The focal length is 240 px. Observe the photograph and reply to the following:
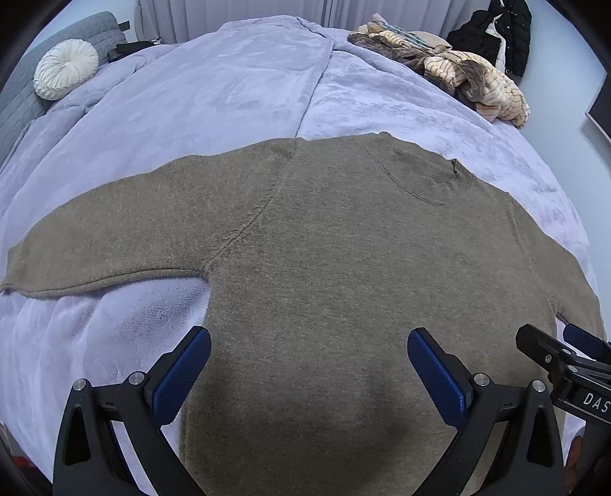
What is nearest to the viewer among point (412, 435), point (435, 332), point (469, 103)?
point (412, 435)

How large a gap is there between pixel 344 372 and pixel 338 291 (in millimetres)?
62

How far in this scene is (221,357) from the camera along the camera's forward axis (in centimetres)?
14.7

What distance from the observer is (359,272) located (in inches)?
7.46

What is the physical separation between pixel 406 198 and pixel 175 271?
23.4cm

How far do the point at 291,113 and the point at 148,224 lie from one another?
0.24 m

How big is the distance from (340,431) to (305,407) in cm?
3.1

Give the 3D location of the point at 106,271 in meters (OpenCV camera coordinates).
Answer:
(-0.177, 0.009, 0.151)

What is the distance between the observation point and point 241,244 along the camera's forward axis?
0.18 meters

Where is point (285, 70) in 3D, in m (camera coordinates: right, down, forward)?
(-0.046, -0.396, 0.369)

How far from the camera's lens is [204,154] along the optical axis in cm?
24.2

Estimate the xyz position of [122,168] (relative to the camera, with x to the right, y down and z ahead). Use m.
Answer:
(-0.236, -0.118, 0.213)

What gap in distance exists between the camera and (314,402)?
0.14 metres

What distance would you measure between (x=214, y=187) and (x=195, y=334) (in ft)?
0.52

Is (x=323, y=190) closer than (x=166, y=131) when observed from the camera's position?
Yes

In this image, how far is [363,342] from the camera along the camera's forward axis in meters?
0.17

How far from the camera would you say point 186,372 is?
0.08 m

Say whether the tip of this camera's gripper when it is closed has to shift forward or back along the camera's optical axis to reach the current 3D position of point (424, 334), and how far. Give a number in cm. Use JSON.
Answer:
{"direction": "back", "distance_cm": 3.1}

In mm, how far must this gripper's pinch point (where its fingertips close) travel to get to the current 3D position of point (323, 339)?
41

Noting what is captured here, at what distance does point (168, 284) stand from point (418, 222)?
0.24 meters

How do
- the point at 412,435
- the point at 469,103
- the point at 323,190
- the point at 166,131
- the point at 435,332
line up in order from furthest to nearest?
the point at 469,103
the point at 166,131
the point at 323,190
the point at 435,332
the point at 412,435

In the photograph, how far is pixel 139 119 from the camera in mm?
254

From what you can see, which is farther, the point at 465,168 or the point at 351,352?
the point at 465,168

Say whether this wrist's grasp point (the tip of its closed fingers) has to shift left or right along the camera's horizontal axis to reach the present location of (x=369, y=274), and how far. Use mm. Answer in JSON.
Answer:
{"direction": "right", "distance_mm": 50}

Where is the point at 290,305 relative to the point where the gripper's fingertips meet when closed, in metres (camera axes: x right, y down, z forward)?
(-0.013, -0.002, 0.041)

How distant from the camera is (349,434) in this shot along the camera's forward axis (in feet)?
0.43

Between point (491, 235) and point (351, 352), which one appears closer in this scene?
point (351, 352)
